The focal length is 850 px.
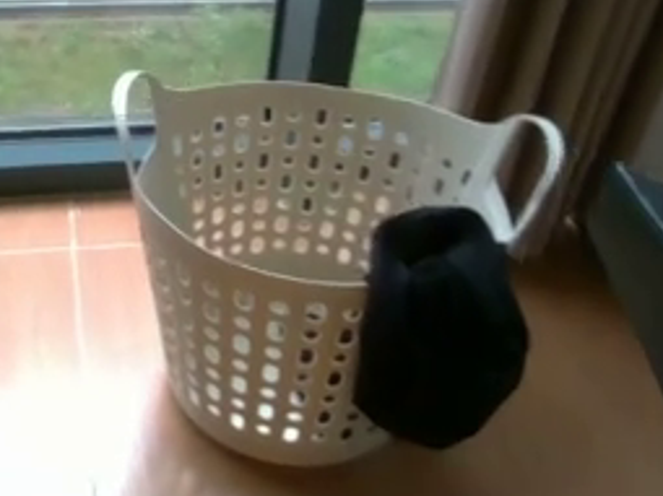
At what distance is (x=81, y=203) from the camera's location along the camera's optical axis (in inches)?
50.13

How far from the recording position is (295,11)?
1239 mm

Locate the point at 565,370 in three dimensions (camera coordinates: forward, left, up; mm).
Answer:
(1201, -314, -166)

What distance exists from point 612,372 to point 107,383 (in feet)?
2.258

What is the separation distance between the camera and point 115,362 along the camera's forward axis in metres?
1.047

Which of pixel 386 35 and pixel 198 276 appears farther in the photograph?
pixel 386 35

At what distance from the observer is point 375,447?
1.016 meters

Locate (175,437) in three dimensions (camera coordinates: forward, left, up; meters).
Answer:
(0.982, 0.186, -0.224)

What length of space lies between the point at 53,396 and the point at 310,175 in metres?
0.430

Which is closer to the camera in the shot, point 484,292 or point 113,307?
point 484,292

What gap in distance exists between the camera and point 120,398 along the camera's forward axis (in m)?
1.008

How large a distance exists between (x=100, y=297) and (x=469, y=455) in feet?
1.710

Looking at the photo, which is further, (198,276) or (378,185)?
(378,185)

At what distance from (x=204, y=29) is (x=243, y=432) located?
671 mm

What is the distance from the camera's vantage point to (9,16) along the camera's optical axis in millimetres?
1189

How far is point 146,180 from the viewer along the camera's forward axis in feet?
2.794

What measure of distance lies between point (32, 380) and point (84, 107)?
51.6 centimetres

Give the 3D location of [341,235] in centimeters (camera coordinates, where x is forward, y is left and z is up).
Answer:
(114.4, -1.0, 1.8)

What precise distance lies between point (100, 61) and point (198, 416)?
24.65 inches

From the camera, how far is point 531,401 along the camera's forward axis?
45.13 inches

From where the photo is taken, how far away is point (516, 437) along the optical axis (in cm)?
109.8
